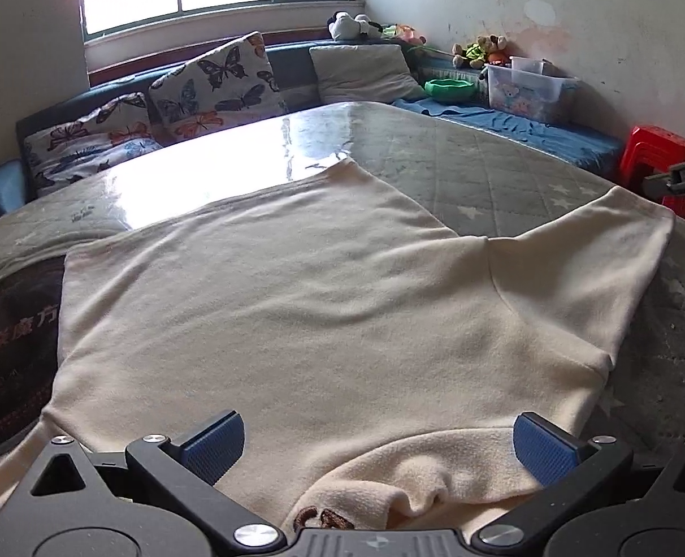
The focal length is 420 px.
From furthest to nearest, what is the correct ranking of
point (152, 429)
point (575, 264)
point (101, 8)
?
point (101, 8), point (575, 264), point (152, 429)

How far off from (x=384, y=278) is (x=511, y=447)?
13.1cm

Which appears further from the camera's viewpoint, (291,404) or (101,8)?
(101,8)

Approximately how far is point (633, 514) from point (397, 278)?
0.663ft

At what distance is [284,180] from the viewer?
1.342 ft

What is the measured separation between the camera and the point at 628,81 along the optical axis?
1.509 m

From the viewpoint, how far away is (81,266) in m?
0.298

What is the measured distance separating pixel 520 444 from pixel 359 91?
2.227 m

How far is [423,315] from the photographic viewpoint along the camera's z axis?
0.722 ft

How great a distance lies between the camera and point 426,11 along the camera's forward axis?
93.05 inches

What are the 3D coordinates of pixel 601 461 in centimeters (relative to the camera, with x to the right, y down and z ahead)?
(5.6, 4.0, 7.4)

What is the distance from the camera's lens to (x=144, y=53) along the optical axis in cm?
216.5

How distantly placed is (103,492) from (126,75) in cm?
247.5

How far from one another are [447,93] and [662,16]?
120.1 cm

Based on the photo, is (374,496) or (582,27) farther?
(582,27)

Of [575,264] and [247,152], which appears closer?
[575,264]

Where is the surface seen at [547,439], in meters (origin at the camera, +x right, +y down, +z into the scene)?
(0.056, 0.044, 0.101)

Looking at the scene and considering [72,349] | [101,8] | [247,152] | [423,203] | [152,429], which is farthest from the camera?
[101,8]

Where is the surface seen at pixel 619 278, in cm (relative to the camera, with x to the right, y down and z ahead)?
(18.1, -0.3, 23.5)

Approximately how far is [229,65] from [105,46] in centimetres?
102.8

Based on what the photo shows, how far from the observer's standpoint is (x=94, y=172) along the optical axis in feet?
4.672

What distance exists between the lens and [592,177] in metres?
0.408

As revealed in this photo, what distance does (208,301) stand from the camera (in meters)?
0.248
